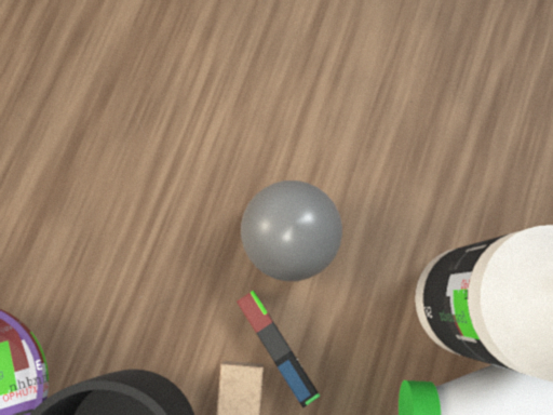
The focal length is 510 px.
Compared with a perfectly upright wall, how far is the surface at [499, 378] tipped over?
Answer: 28 degrees.
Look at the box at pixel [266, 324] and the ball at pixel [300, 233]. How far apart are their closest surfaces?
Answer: 1.2 cm.
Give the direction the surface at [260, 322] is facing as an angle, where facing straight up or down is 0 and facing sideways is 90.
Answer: 0 degrees.
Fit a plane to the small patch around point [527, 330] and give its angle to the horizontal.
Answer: 56 degrees.
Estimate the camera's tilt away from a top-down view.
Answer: 10 degrees.
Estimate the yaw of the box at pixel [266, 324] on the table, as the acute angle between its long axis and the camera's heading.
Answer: 37 degrees.
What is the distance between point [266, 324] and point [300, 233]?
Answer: 6.0 cm.
